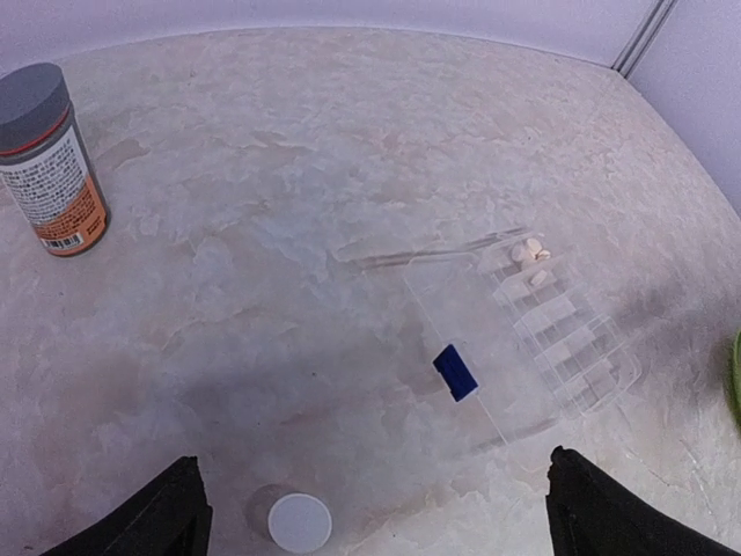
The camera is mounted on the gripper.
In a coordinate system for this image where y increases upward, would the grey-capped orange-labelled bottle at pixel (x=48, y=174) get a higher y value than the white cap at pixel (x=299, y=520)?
yes
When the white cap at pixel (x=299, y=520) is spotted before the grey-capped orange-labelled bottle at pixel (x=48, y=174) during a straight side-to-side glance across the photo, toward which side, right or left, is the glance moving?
left
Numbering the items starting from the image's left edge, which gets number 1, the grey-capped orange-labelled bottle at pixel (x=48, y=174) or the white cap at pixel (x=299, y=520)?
the grey-capped orange-labelled bottle
